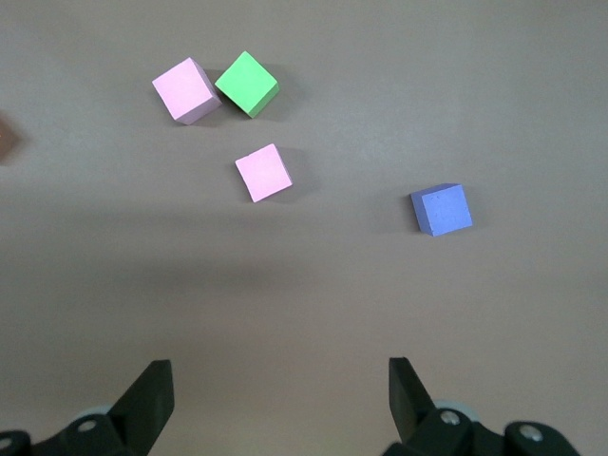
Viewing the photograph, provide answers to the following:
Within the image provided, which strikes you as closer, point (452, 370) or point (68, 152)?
point (68, 152)

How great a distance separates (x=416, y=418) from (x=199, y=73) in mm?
496

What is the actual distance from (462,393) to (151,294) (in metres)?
0.549

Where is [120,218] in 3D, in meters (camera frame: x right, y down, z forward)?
(-0.295, -0.018, 0.580)

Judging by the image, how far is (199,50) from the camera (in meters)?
0.542

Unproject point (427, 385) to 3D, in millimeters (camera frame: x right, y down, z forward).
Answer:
(207, 265, 623)

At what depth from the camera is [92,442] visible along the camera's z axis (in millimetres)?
96

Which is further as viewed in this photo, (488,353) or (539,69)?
(488,353)

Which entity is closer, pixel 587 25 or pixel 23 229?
pixel 587 25

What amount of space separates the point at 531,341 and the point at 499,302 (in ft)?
0.298

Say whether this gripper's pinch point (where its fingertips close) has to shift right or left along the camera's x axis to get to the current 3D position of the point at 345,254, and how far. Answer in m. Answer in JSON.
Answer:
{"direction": "right", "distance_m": 0.073}

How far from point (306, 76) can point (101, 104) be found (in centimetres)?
31.4

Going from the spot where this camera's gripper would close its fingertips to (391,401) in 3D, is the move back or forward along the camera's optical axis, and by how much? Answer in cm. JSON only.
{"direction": "back", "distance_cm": 2.2}

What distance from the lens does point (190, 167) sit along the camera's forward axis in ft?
1.867

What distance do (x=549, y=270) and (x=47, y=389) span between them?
866 millimetres

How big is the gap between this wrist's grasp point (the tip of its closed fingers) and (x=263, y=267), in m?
0.433

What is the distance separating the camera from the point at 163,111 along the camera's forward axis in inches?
21.90

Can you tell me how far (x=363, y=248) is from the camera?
23.12 inches

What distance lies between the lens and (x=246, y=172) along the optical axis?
0.516 metres

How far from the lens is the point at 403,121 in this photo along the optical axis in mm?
557

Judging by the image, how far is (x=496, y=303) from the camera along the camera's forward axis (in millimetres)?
599

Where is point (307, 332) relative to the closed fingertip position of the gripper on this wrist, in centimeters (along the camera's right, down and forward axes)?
(1.3, 11.0, 44.5)

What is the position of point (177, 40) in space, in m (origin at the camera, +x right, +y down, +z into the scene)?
(-0.191, -0.280, 0.540)

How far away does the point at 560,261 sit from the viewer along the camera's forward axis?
587 mm

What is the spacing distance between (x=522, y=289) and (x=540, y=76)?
1.083ft
